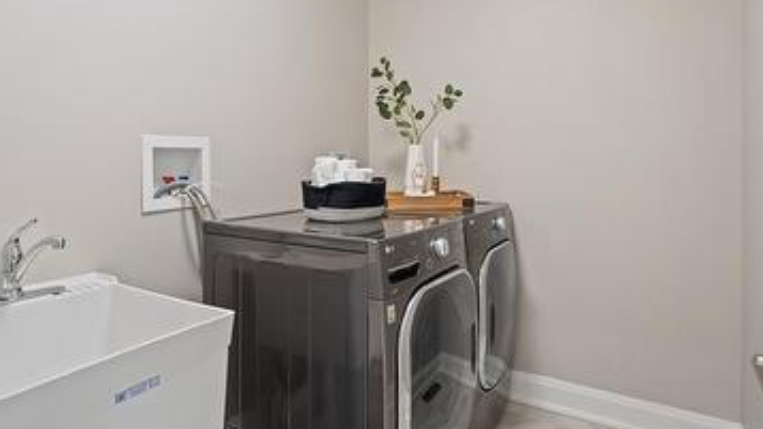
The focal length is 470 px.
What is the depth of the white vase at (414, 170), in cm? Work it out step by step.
Edges: (418, 144), (416, 196)
True size: about 23.8 cm
Size in pixels = sqrt((418 - 416)^2 + (196 - 144)^2) = 52 px
Distance from the camera = focal length * true size / size in pixels = 470 * 23.8 / 52 = 215.1 cm
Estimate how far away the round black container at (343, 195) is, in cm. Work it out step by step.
Edges: (302, 196), (386, 192)
True size: about 29.5 cm
Size in pixels = sqrt((386 - 302)^2 + (196 - 192)^2) = 84 px
Distance from the camera = focal length * true size / size in pixels = 470 * 29.5 / 84 = 165.1 cm
